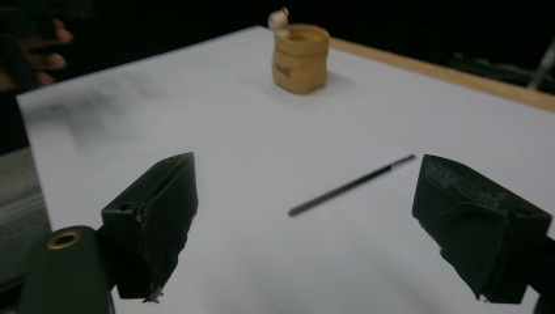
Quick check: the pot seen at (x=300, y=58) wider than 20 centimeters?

no

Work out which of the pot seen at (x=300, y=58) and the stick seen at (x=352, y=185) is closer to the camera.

stick

